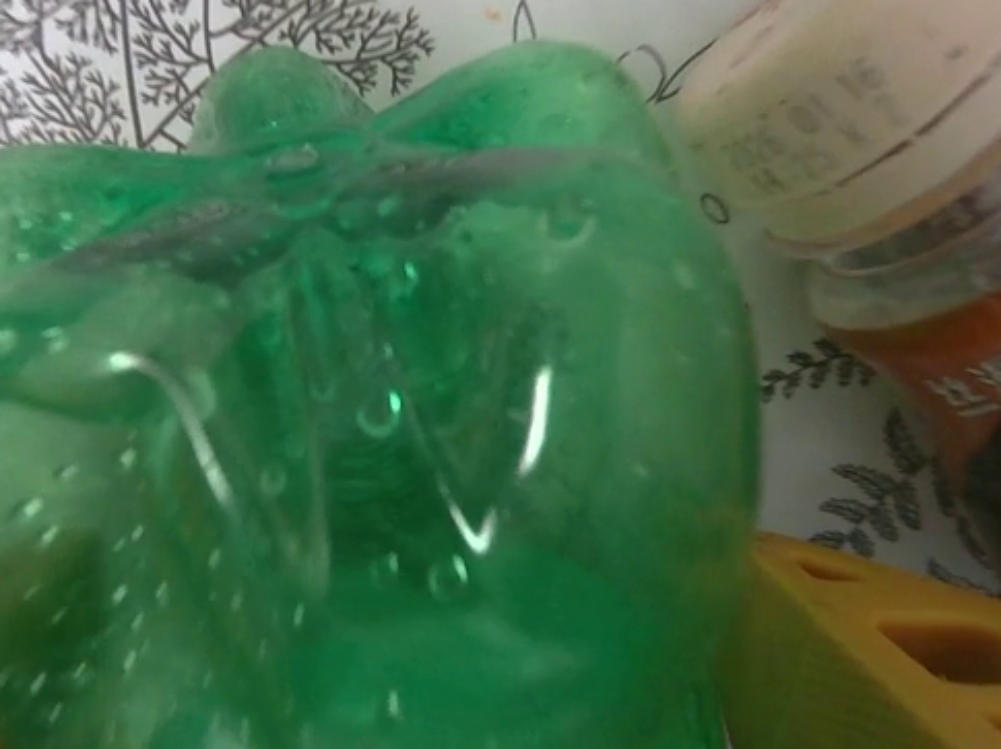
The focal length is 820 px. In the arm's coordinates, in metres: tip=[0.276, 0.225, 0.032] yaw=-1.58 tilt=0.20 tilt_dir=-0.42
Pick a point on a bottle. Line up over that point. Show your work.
Bottle: pixel (874, 112)
Going straight down, the gripper lands at: (393, 484)
Offset right in the picture ≈ 0.041 m
Offset up in the picture ≈ 0.052 m
Picture right, in the arm's axes = (cos(yaw), sin(yaw)) = (cos(-1.58), sin(-1.58)) = (-0.009, -1.000)
Picture up, in the arm's axes = (-sin(yaw), cos(yaw)) = (1.000, -0.009)
Move = offset right × picture right + offset up × picture up = 0.041 × (-0.009, -1.000) + 0.052 × (1.000, -0.009) = (0.052, -0.041) m
Target = tip + move = (0.276, 0.225) + (0.052, -0.041) = (0.328, 0.184) m
Distance to move = √(0.052² + (-0.041)²) = 0.066 m
Lined up before the move (within 0.02 m)? 0.066 ≥ 0.02, so no
